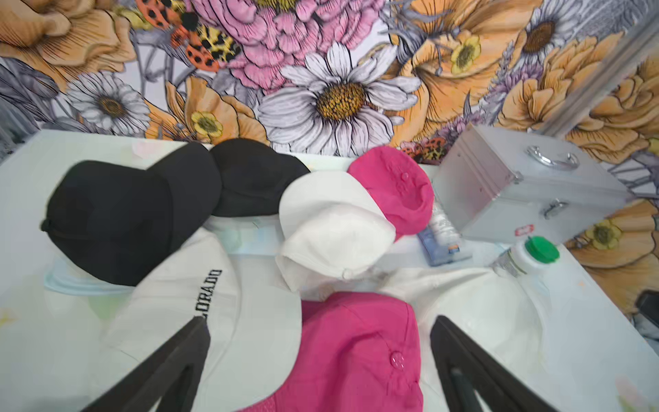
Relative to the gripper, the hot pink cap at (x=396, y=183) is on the right.
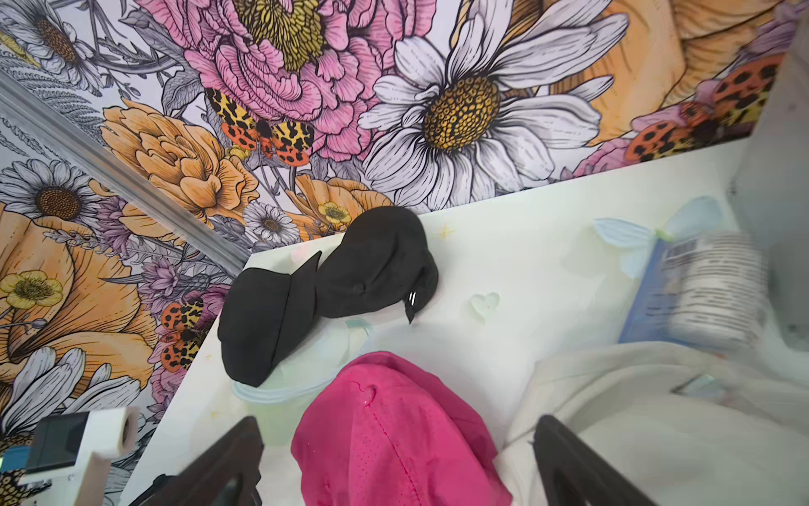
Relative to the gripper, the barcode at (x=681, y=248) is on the right.
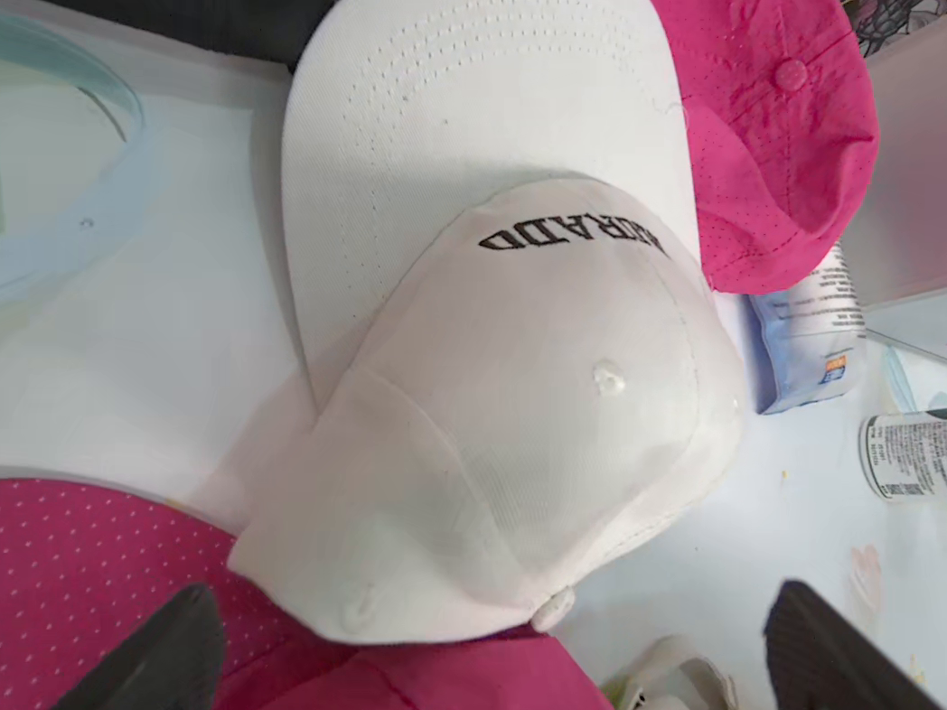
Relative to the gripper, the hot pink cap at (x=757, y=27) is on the right.
